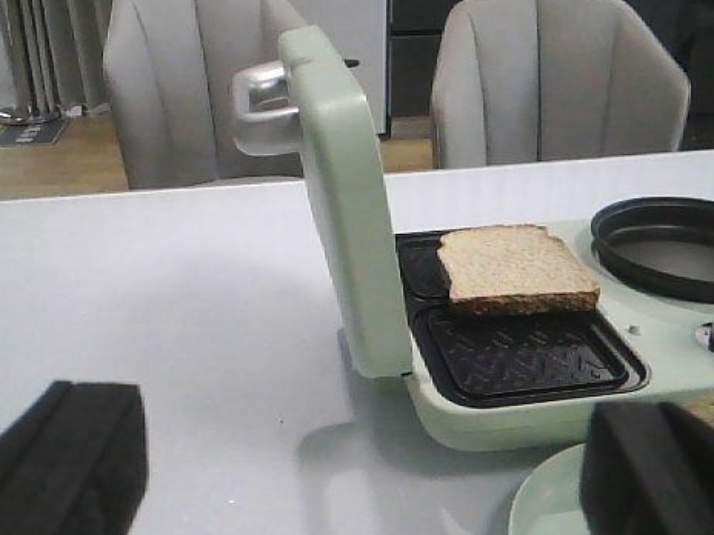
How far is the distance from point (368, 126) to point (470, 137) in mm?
1069

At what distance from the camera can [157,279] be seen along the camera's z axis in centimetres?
71.9

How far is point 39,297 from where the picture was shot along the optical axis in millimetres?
688

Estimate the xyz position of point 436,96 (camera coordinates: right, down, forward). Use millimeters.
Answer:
(142, -307, 1346)

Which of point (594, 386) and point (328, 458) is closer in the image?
point (594, 386)

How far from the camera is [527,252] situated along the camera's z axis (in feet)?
1.954

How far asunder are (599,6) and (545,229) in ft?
3.145

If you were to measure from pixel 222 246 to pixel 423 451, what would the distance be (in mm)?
367

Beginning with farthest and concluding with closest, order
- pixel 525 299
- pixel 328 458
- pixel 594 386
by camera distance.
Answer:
1. pixel 525 299
2. pixel 328 458
3. pixel 594 386

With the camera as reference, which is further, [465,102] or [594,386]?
[465,102]

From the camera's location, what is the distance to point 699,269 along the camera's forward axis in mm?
599

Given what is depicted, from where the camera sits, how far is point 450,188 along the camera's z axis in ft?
3.017

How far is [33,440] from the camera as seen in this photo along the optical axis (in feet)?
0.293

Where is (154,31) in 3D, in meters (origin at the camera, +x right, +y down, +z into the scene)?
(-0.435, -0.509, 1.643)

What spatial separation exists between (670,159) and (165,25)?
112.7 centimetres

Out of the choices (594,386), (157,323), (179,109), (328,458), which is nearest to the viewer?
(594,386)

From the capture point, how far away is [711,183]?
3.027 feet

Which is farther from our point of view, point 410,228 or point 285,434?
point 410,228

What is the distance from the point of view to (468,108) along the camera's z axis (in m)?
1.384

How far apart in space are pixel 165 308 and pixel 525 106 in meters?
0.992

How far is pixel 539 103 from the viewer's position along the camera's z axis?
1466 millimetres

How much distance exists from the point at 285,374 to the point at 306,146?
0.789 feet

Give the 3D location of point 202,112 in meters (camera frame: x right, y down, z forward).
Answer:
(-0.355, -0.355, 1.743)
